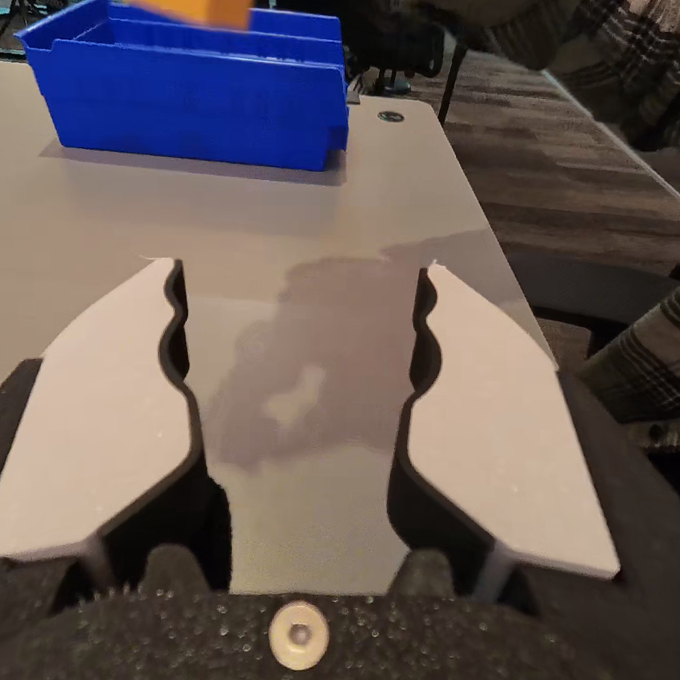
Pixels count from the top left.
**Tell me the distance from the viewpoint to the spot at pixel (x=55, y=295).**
30.7 cm

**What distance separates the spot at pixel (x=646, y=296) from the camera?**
48.2 cm

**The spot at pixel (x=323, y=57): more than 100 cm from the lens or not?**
No

